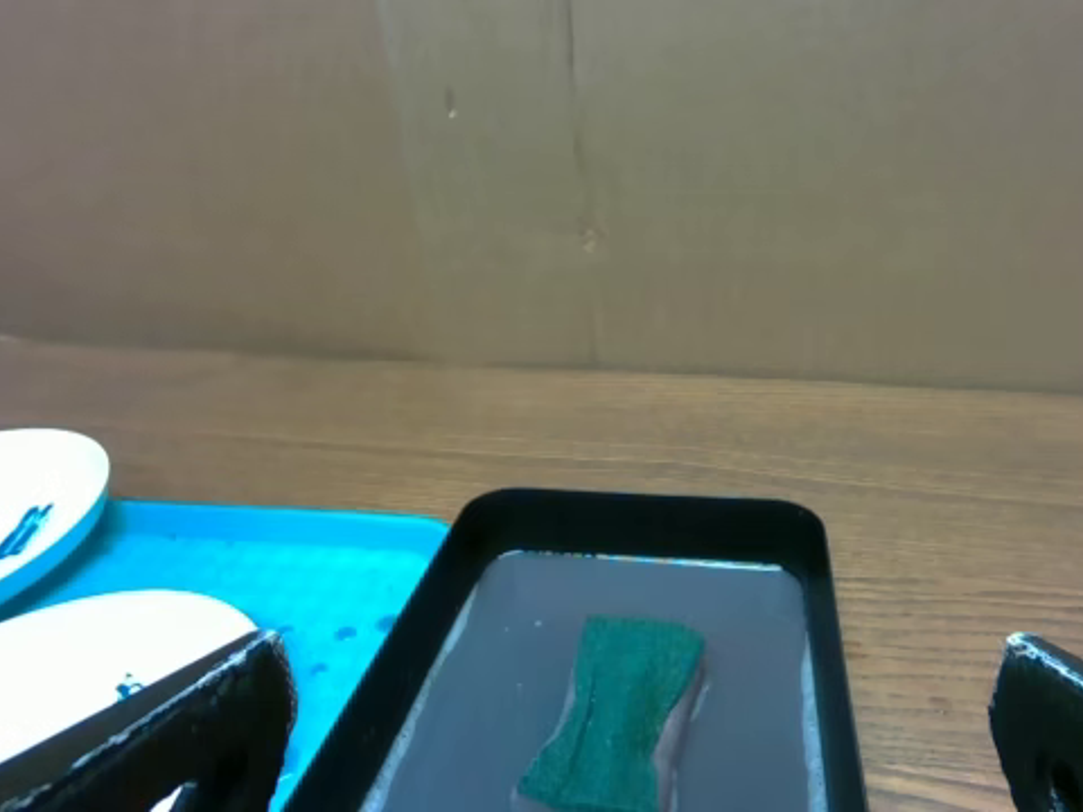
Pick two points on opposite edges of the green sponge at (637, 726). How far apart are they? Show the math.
True span ≈ 4.5 cm
Edges: (567, 706), (679, 739)
Span in the image = sqrt((679 - 567)^2 + (739 - 706)^2) = 117 px
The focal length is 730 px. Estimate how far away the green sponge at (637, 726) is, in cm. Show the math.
Depth = focal length * true span / span in the image = 730 * 4.5 / 117 = 28.1 cm
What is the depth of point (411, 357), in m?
0.688
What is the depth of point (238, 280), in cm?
69.2
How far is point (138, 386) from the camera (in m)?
0.655
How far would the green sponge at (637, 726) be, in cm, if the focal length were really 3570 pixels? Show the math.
Depth = focal length * true span / span in the image = 3570 * 4.5 / 117 = 137.3 cm
